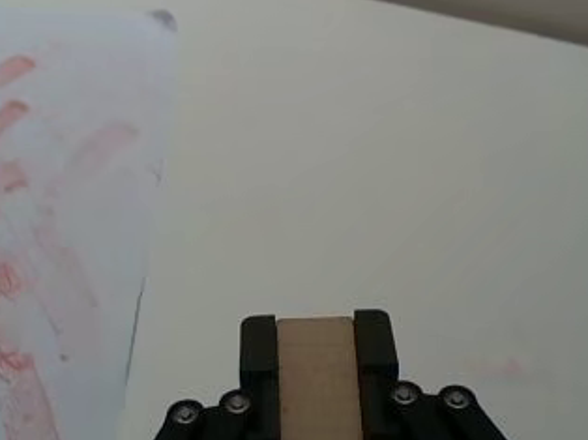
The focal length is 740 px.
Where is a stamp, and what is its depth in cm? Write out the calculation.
Pixel: (321, 401)
Edge pixels: (280, 403), (359, 400)
Span in pixels = √((359 - 280)² + (403 - 400)²) = 79 px
Real span ≈ 1.6 cm
Distance from the camera = focal length × real span / span in pixels = 740 × 1.6 / 79 = 15.0 cm
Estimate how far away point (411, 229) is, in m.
0.264
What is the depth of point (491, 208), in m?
0.275
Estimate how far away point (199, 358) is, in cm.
22.2
